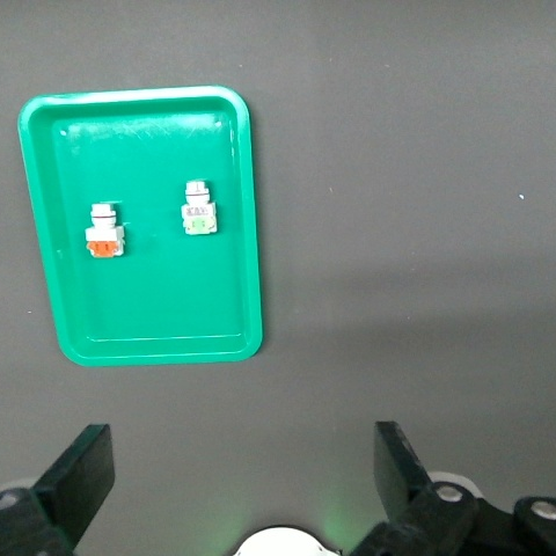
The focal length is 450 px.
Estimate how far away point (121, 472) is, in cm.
66.2
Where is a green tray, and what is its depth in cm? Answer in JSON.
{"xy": [175, 300], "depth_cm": 58.7}
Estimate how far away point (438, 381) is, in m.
0.614
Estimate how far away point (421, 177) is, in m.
0.542
